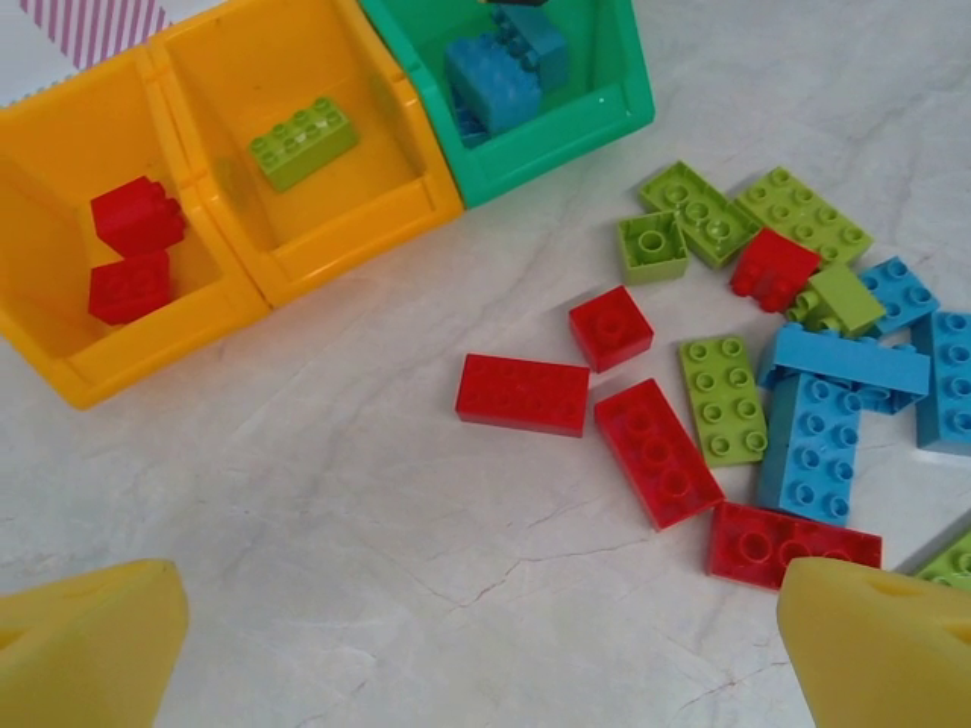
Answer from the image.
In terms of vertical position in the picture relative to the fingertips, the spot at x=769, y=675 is further down.
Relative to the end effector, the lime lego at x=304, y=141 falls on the left.
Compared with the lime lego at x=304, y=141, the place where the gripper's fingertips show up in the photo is lower.
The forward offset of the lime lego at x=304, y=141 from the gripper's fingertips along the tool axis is 33 cm.
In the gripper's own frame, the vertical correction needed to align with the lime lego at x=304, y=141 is 4 cm up.
